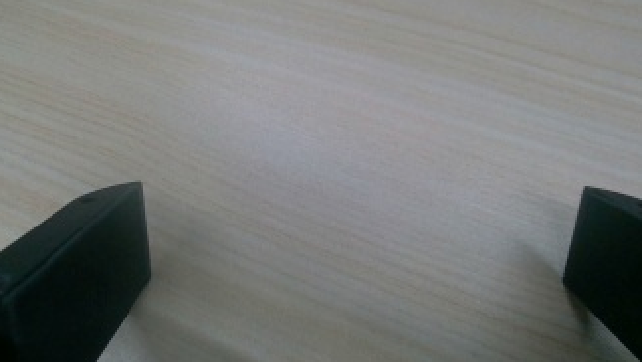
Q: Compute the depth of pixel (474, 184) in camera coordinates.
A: It's roughly 4.3 inches from the lens.
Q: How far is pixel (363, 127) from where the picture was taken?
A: The depth is 4.6 inches.
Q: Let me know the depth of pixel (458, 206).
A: Estimated at 4.2 inches.
